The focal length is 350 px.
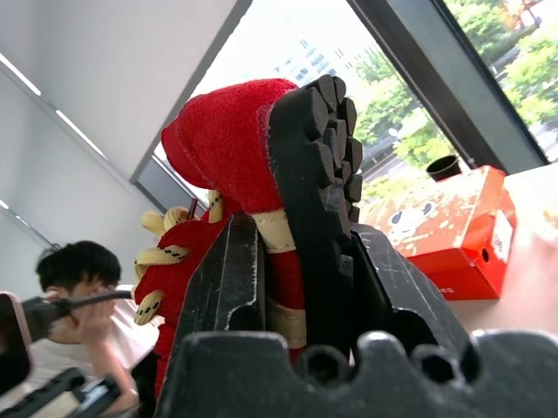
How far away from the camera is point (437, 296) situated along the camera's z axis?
6.6cm

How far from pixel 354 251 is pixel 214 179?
1.51 inches

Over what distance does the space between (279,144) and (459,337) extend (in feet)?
0.166

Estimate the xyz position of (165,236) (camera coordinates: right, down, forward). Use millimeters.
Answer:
(-36, 9, 115)

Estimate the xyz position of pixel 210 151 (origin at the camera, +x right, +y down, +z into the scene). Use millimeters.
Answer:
(-16, -14, 84)

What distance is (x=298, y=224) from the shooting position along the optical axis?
0.243ft

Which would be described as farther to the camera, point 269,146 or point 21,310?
point 21,310

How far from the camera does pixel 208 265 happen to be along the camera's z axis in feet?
0.239

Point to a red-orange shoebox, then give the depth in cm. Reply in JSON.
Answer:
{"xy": [444, 235], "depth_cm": 42.0}

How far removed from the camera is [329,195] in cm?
7.4

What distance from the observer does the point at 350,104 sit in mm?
101

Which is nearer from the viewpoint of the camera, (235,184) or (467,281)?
(235,184)

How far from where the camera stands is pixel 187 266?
0.112 m

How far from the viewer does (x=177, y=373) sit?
5.3cm

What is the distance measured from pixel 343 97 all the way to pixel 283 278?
0.054 metres

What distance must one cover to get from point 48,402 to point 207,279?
6.11 inches

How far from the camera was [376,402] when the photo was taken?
47mm

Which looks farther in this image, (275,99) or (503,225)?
(503,225)
